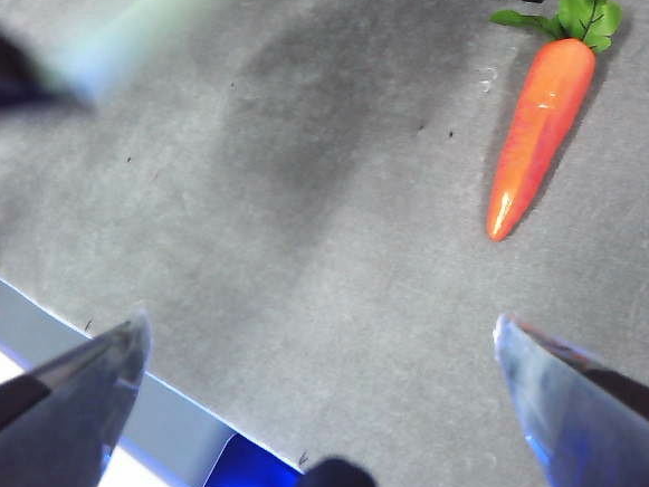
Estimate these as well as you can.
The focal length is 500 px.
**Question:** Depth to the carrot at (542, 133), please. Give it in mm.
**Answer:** 320 mm from the camera.

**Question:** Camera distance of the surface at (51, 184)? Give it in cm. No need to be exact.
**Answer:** 51 cm.

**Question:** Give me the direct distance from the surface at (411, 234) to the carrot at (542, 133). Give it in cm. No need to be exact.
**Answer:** The distance is about 11 cm.

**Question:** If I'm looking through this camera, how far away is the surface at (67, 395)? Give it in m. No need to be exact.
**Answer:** I'd say 0.09 m.

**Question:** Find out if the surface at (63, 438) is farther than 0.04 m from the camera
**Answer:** Yes

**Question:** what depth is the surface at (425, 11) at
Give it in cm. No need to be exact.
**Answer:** Roughly 42 cm from the viewpoint.

